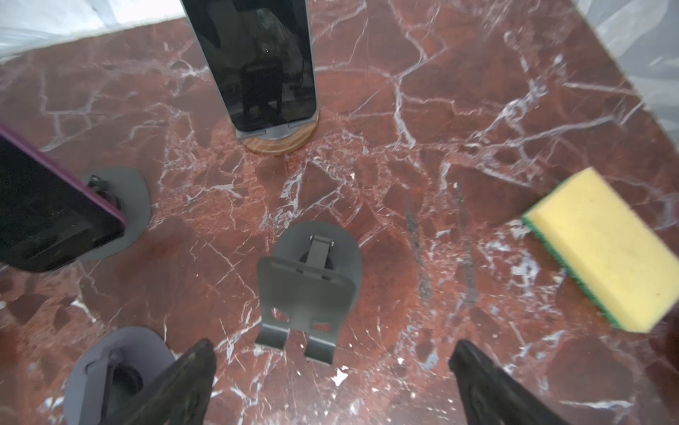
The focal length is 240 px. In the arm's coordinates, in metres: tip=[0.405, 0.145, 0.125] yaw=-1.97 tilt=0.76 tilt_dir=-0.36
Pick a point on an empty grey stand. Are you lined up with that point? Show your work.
Empty grey stand: at (308, 290)
Where the gripper would land if lowered straight down: (331, 327)
Offset right in the picture: about -0.013 m
Offset up in the picture: about 0.021 m
Picture right, in the arm's axes = (cos(yaw), sin(yaw)) = (cos(-1.97), sin(-1.97)) = (-0.389, -0.921)
Picture up, in the arm's axes = (-sin(yaw), cos(yaw)) = (0.921, -0.389)
Move = offset right * picture right + offset up * picture up = -0.013 * (-0.389, -0.921) + 0.021 * (0.921, -0.389) = (0.024, 0.004) m
Target = tip + move = (0.405, 0.145) + (0.024, 0.004) = (0.429, 0.149) m
Distance to move = sqrt(0.024^2 + 0.004^2) = 0.024 m
Lined up (within 0.02 m)? 0.024 >= 0.02, so no
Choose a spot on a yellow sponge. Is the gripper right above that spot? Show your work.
Yellow sponge: at (595, 250)
Where the gripper would land if lowered straight down: (331, 327)
Offset right in the picture: about 0.224 m
Offset up in the picture: about 0.052 m
Picture right, in the arm's axes = (cos(yaw), sin(yaw)) = (cos(-1.97), sin(-1.97)) = (-0.389, -0.921)
Picture up, in the arm's axes = (-sin(yaw), cos(yaw)) = (0.921, -0.389)
Move = offset right * picture right + offset up * picture up = 0.224 * (-0.389, -0.921) + 0.052 * (0.921, -0.389) = (-0.039, -0.227) m
Target = tip + move = (0.405, 0.145) + (-0.039, -0.227) = (0.366, -0.082) m
Distance to move = sqrt((-0.039)^2 + (-0.227)^2) = 0.230 m
Lined up (within 0.02 m)? 0.230 >= 0.02, so no
